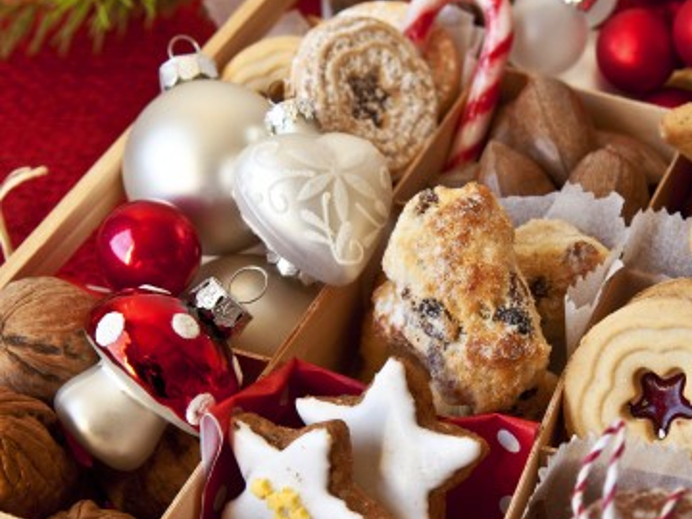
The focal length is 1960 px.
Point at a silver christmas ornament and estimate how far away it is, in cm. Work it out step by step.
Position in the image: (195, 148)
Edges: (191, 41), (206, 252)
Size in the image = sqrt((206 - 191)^2 + (252 - 41)^2) = 212 px
Real size ≈ 6.6 cm
Depth = focal length * real size / size in the image = 1960 * 6.6 / 212 = 61.0 cm
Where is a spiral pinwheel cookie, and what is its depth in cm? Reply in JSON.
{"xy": [667, 377], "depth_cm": 54.9}
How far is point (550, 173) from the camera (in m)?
0.660
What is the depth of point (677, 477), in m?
0.514
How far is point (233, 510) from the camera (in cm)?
53.1
